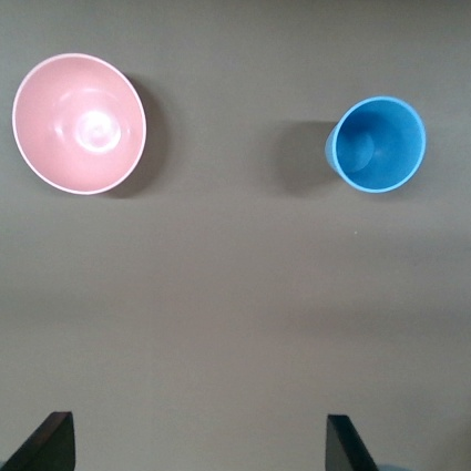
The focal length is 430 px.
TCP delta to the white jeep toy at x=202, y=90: no white jeep toy in this image
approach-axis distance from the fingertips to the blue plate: can't see any blue plate
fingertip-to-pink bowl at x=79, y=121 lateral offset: 155 mm left
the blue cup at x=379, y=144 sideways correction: 173 mm right
